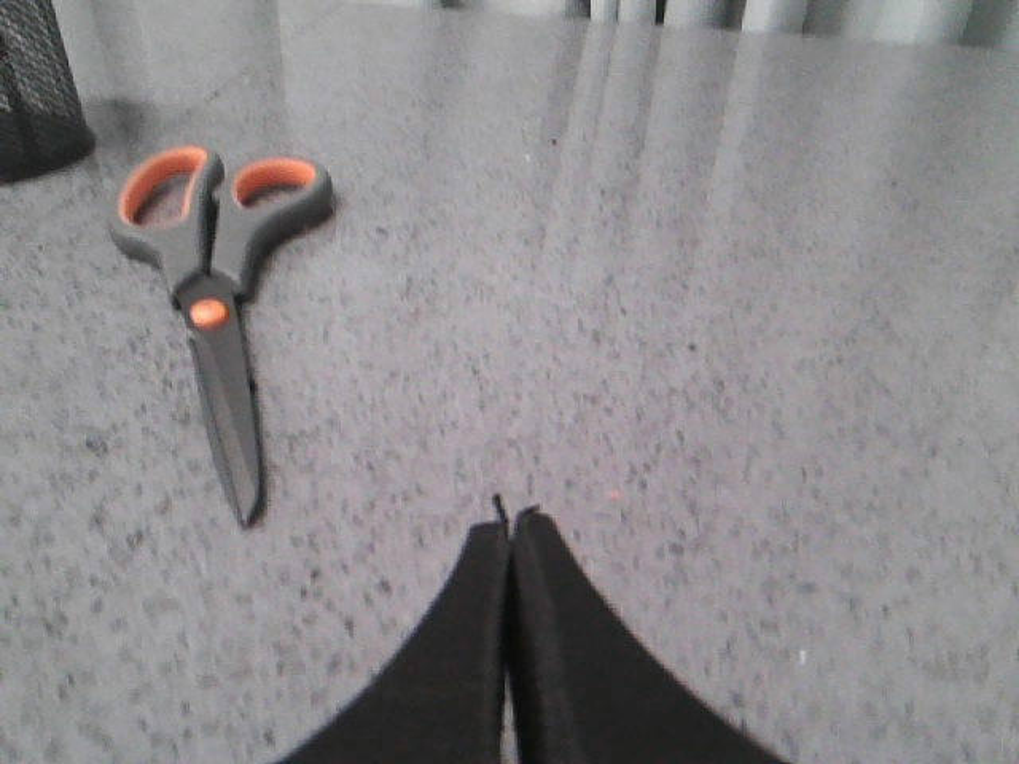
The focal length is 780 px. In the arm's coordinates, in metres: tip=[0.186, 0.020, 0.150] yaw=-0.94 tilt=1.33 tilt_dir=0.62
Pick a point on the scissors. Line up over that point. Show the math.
Scissors: at (207, 253)
Where the gripper would land: (520, 729)
Offset right in the picture ≈ -0.100 m
Offset up in the picture ≈ 0.163 m
Picture right, in the arm's axes = (cos(yaw), sin(yaw)) = (cos(-0.94), sin(-0.94)) = (0.590, -0.808)
Picture up, in the arm's axes = (-sin(yaw), cos(yaw)) = (0.808, 0.590)
Move = offset right · picture right + offset up · picture up = -0.100 · (0.590, -0.808) + 0.163 · (0.808, 0.590) = (0.073, 0.177) m
New position = tip + move = (0.186, 0.020) + (0.073, 0.177) = (0.259, 0.197) m
Length of the move = √(0.073² + 0.177²) = 0.191 m
Already lined up (within 0.02 m)? 0.191 ≥ 0.02, so no
